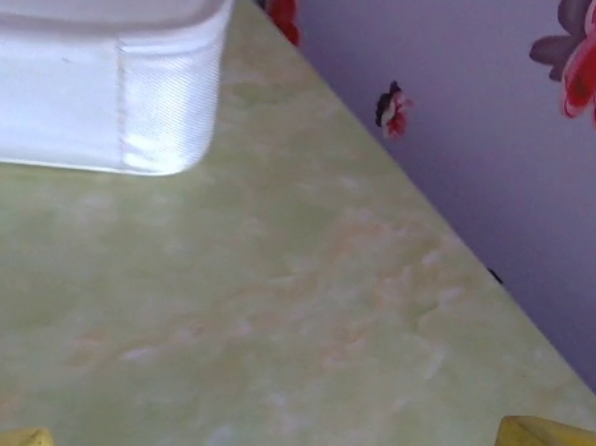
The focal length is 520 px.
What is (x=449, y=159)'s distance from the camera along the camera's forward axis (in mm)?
392

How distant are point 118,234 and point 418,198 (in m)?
0.194

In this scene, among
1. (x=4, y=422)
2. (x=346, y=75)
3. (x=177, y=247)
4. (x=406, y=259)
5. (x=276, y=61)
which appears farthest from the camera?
(x=346, y=75)

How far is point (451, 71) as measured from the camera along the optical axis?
372mm

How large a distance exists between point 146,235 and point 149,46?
0.097 meters

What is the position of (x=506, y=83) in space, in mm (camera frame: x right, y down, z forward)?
(132, -88, 338)

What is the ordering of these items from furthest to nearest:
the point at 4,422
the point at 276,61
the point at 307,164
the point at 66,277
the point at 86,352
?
the point at 276,61
the point at 307,164
the point at 66,277
the point at 86,352
the point at 4,422

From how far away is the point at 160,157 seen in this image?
29.6cm

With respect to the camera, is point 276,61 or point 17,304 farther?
point 276,61

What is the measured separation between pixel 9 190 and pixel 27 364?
0.106m

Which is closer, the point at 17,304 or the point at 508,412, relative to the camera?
the point at 17,304

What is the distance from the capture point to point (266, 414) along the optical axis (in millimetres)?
230

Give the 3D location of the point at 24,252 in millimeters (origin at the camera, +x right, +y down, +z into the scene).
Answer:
(-138, 15, 251)

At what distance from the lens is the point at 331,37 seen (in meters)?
0.478

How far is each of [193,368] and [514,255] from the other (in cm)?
24.0

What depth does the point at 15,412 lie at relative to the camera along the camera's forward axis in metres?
0.202

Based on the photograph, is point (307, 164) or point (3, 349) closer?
point (3, 349)

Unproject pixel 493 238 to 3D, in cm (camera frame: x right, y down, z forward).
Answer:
(13.9, 1.1, 37.4)

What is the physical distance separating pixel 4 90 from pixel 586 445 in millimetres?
270

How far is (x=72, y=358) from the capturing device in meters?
0.223

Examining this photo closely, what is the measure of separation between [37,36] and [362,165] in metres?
0.212

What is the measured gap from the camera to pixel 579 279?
0.329 meters

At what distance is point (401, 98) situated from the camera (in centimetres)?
42.1
